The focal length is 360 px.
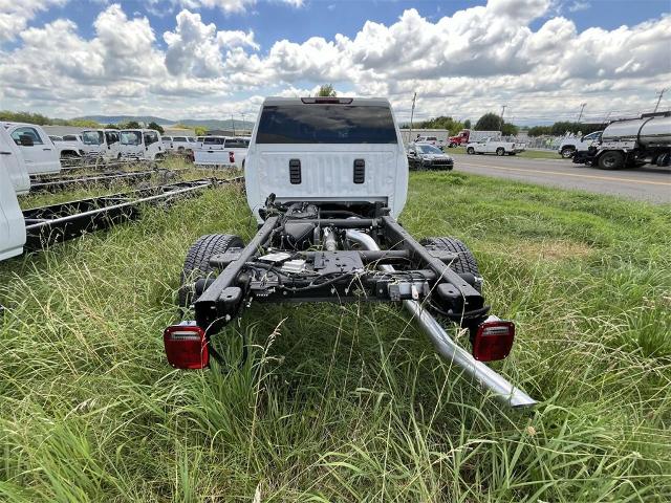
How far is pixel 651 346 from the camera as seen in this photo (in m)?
2.39

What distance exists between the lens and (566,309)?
2689 mm

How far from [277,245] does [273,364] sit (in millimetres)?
1094

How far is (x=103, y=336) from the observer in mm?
2365

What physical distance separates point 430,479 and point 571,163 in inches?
1097

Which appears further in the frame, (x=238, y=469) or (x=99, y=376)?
(x=99, y=376)

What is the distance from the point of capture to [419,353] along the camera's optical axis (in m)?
2.31

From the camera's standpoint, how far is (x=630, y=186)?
1273cm

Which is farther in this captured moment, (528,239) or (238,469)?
(528,239)

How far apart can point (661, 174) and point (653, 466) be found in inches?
799

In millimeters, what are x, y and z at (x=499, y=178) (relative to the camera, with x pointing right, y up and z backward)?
(6634, 2946, -14484)

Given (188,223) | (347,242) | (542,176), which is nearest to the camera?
(347,242)

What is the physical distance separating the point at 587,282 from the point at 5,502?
4226 mm

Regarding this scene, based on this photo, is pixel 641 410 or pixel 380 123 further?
pixel 380 123

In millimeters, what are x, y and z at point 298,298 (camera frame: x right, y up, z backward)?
(-187, -234, -1799)

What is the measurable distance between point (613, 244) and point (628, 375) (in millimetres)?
3705

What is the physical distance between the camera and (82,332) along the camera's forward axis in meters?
2.31

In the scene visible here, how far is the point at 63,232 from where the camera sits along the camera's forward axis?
11.7 feet

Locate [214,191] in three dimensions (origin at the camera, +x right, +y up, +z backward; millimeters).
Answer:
(-2536, 1263, -7504)

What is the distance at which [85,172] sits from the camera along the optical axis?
38.6 feet

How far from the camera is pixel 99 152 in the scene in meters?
19.5

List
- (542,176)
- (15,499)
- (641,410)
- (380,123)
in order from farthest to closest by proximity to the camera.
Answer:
1. (542,176)
2. (380,123)
3. (641,410)
4. (15,499)

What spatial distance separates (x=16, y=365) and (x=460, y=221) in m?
6.28
